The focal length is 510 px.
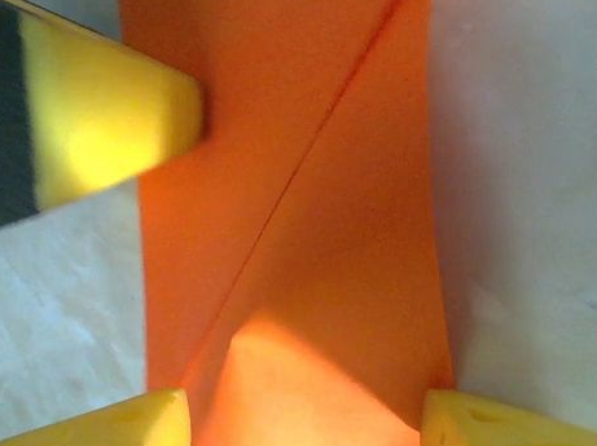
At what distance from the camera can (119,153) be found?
0.332 ft

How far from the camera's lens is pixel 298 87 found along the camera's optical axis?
102 mm

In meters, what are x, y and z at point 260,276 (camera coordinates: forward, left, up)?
(0.113, 0.008, -0.012)

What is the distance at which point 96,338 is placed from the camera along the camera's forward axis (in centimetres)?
16.7

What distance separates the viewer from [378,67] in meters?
0.09

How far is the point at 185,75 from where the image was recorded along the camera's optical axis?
113 millimetres

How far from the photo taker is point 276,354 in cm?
11.1

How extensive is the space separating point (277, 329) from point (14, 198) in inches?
2.25

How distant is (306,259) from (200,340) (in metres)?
0.04

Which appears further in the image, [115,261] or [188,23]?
[115,261]

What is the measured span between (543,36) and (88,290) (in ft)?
0.48

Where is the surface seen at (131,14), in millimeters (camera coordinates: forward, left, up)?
(131, 43, 54)

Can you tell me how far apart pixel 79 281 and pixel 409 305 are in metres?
0.12

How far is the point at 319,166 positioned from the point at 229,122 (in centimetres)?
2.7

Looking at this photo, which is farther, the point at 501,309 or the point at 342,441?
the point at 342,441

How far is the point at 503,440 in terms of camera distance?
2.77 inches

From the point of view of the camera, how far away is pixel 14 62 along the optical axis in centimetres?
8.6

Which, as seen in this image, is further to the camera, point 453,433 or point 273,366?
point 273,366

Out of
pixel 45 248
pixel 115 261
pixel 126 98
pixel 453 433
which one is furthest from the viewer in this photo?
pixel 45 248

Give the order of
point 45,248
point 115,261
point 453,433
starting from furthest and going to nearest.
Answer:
point 45,248 > point 115,261 > point 453,433

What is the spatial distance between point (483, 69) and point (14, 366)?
0.22 m

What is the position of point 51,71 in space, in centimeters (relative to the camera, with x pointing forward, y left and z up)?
(8.8, 4.3, 2.6)

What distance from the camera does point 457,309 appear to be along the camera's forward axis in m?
0.09
